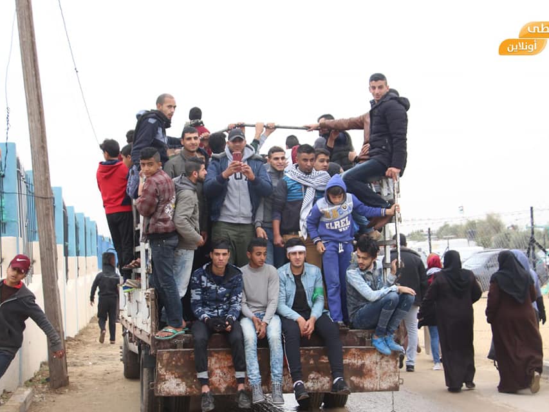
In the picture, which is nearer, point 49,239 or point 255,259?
point 255,259

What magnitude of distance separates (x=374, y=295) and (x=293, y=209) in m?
1.42

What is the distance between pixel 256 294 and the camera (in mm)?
6359

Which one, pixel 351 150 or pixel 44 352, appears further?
pixel 44 352

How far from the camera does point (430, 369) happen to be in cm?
1055

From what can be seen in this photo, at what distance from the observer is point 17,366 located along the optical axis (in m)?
8.86

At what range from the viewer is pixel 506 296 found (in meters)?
8.47

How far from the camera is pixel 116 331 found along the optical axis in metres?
19.2

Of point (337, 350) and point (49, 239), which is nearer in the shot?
point (337, 350)

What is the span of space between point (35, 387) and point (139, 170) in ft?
13.9

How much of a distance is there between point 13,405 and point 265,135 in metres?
3.90

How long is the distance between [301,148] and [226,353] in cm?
237

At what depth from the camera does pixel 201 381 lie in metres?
5.77

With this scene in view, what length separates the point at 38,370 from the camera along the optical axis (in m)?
11.0

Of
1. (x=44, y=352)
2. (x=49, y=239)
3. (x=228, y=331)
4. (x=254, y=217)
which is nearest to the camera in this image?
(x=228, y=331)

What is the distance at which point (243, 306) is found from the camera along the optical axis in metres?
6.28

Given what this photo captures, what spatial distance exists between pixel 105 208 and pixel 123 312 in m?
1.40

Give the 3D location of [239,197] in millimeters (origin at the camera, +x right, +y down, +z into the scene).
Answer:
(-344, -78, 7039)

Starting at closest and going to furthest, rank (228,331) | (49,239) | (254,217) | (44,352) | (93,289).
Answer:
1. (228,331)
2. (254,217)
3. (49,239)
4. (44,352)
5. (93,289)

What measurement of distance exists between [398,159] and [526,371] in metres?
3.25

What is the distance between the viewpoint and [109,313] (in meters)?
14.4

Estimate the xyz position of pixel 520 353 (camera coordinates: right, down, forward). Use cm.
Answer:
(284, 171, 830)

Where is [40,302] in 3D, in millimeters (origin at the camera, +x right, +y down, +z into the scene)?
(-3779, 1552, 11735)
